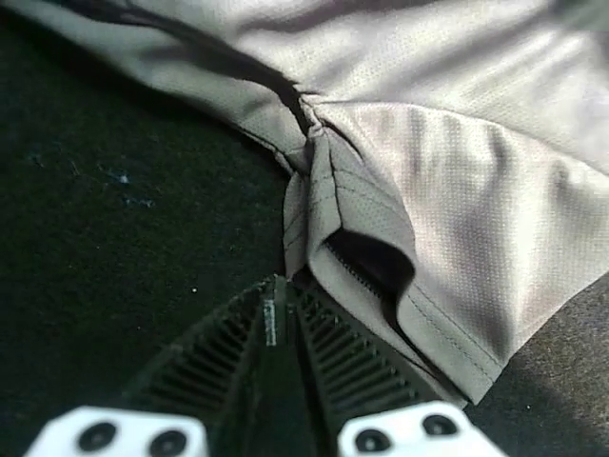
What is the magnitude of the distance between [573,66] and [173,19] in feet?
0.487

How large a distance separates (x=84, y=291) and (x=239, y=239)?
6.6 centimetres

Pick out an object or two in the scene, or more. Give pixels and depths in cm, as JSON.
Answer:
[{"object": "grey shirt", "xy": [428, 208], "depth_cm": 15.9}]

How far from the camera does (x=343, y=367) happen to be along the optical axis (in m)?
0.095

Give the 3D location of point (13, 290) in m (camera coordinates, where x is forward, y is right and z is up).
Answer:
(0.171, -0.113, -0.027)

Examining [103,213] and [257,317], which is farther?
[103,213]

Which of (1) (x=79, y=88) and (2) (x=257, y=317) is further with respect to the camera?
(1) (x=79, y=88)

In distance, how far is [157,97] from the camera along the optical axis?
16.3cm

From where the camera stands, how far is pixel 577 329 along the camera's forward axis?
0.641ft

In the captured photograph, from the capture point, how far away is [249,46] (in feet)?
0.455

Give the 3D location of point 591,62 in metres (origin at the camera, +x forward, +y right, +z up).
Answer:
(0.167, 0.113, 0.062)

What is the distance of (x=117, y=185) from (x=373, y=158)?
98 millimetres

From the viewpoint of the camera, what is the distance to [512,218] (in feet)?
0.504

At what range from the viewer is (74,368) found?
18.1 centimetres

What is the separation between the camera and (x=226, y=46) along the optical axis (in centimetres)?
13.9

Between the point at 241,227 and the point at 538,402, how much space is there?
0.524 ft

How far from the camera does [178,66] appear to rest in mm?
147
